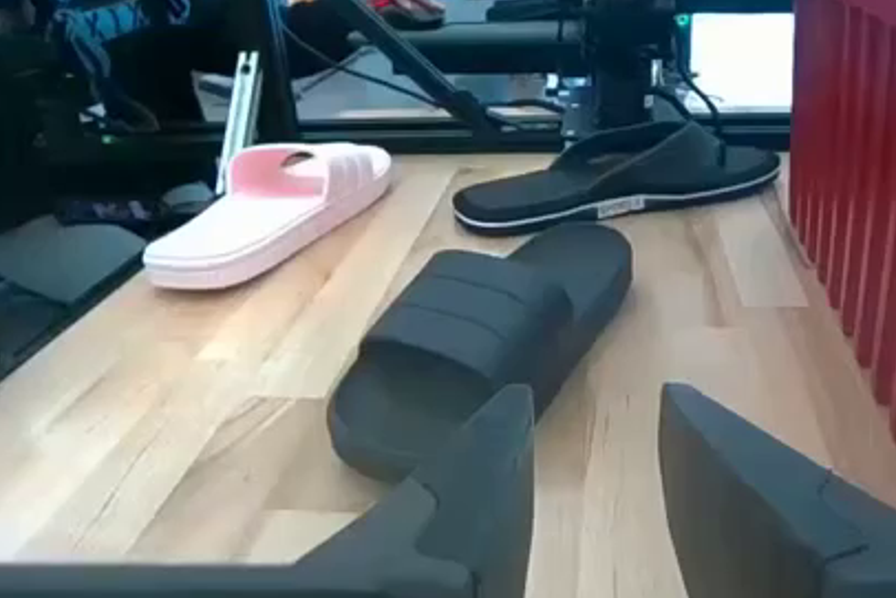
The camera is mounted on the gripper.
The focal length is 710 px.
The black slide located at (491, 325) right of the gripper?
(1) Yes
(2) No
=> 2
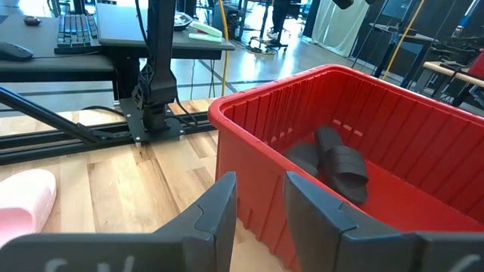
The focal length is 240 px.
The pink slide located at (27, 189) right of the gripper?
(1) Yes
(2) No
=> 2
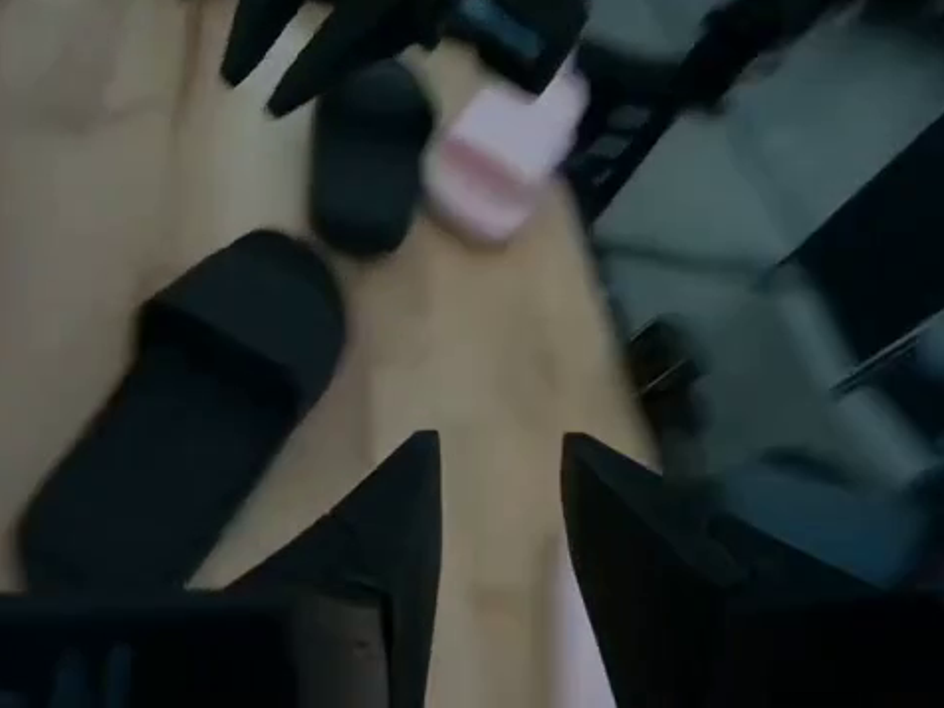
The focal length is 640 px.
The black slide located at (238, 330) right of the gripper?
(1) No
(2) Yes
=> 1
